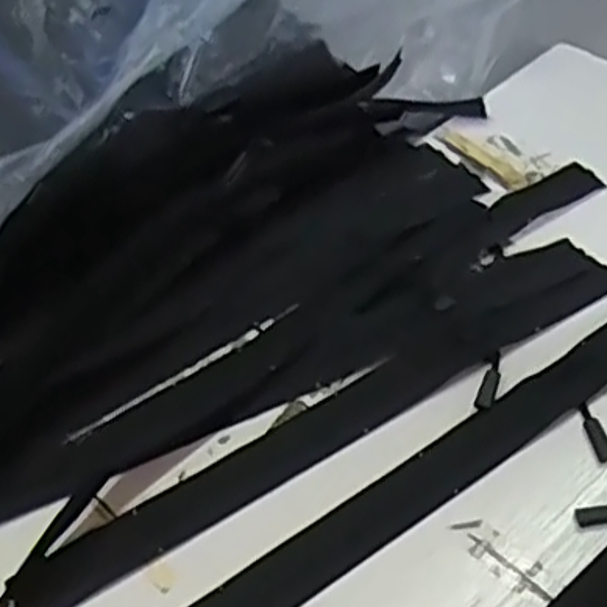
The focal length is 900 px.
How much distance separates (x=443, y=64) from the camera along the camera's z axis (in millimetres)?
617

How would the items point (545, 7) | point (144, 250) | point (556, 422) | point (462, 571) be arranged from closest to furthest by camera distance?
point (462, 571) < point (556, 422) < point (144, 250) < point (545, 7)

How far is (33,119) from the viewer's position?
47.2 centimetres

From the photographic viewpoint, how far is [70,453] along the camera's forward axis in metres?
0.449

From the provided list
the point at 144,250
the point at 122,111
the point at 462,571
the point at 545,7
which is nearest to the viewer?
the point at 462,571

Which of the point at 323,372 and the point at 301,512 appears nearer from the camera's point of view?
the point at 301,512

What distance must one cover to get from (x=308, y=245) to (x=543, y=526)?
21.1 cm

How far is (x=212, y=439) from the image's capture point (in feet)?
1.476

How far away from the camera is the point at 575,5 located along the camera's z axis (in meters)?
1.102

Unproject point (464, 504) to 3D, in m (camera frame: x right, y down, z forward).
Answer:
(0.076, 0.095, 0.411)

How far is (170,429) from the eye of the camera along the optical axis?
45.7 cm

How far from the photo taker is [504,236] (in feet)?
1.714

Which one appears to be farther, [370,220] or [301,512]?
[370,220]

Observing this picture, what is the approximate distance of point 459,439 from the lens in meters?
0.436

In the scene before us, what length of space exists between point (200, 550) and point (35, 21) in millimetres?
301

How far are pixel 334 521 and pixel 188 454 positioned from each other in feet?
0.271

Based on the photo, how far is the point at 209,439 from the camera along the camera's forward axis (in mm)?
450

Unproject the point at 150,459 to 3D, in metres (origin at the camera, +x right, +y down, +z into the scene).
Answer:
(-0.075, 0.077, 0.445)

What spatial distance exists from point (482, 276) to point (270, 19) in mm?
203

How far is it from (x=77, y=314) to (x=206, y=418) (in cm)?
10.2

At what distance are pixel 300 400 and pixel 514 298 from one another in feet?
0.435

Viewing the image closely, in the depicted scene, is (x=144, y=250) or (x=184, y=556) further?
(x=144, y=250)

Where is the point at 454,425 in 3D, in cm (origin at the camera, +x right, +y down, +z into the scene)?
(7.6, 6.1, 44.0)
